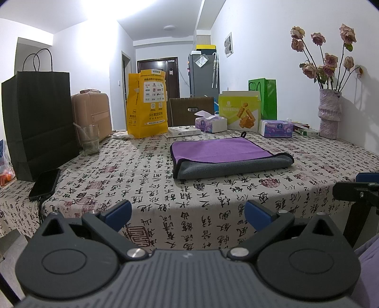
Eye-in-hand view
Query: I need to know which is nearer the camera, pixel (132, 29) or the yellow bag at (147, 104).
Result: The nearer one is the yellow bag at (147, 104).
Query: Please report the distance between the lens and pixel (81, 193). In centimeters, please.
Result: Roughly 32.7cm.
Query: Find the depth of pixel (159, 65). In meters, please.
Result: 4.594m or so.
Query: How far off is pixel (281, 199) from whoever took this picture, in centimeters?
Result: 29.1cm.
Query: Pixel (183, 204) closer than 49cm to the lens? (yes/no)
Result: yes
